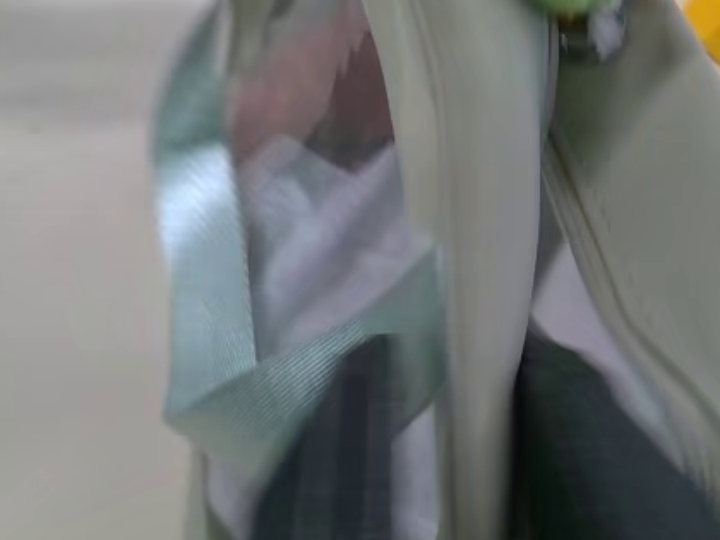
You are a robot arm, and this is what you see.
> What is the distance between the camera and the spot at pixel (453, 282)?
approximately 87 mm
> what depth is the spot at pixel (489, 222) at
approximately 92 mm
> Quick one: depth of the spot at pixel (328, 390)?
approximately 77 mm
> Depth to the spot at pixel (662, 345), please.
approximately 105 mm
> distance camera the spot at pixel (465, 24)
approximately 107 mm
